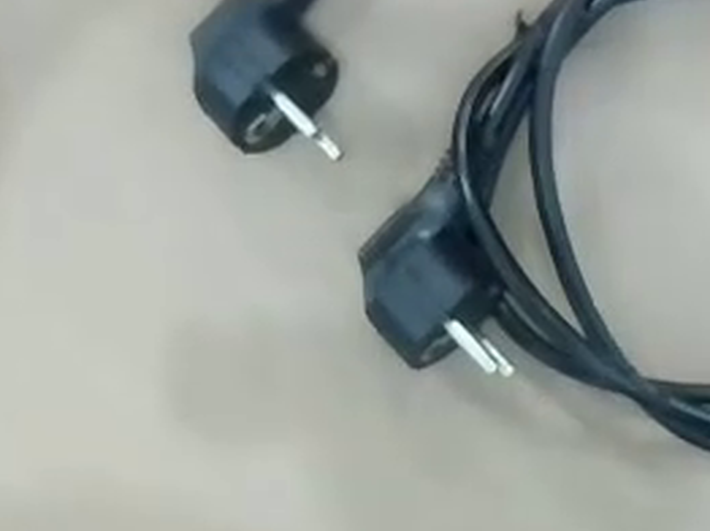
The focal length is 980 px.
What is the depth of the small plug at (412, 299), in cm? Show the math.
Real span ~ 3.5 cm
Edge pixels: (368, 318), (485, 268)
Span in the image = sqrt((485 - 368)**2 + (318 - 268)**2) = 127 px
Distance from the camera = focal length * real span / span in the image = 980 * 3.5 / 127 = 27.0 cm
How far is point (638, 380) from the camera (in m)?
0.28
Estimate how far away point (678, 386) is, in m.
0.29
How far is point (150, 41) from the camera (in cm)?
27.7
